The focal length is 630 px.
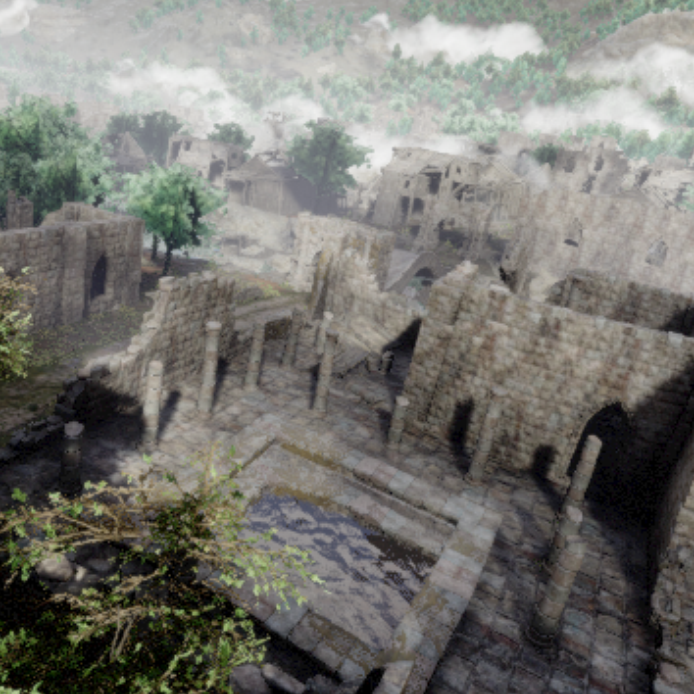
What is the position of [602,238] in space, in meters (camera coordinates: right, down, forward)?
(26.98, -11.72, 69.36)

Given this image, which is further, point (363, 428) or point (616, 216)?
point (616, 216)

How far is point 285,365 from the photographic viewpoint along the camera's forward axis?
31.4m

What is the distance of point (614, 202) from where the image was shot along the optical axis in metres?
68.1

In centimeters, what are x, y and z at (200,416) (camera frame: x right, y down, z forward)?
(-599, 279, 2504)

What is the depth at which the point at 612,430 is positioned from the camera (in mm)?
31318

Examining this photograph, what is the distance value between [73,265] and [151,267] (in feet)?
56.2

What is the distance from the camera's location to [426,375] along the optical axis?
27.4m

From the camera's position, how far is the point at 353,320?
1510 inches

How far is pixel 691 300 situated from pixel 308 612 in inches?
984

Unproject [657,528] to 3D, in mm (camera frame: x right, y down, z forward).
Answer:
(10390, 6100, 22400)

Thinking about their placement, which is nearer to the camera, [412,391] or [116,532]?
[116,532]

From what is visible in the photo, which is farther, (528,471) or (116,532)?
(528,471)

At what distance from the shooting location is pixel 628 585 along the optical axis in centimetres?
2101

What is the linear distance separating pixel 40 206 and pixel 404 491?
40.2m

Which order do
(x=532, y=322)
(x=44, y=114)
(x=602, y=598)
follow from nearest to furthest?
1. (x=602, y=598)
2. (x=532, y=322)
3. (x=44, y=114)

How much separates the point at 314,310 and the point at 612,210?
1730 inches

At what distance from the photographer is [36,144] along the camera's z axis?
5381cm

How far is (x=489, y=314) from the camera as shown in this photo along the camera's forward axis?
25960 millimetres

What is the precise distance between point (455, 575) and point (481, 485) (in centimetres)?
626

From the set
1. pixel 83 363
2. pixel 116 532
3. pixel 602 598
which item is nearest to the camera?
pixel 116 532

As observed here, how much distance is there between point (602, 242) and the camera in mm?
69431

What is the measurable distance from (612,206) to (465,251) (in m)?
16.1
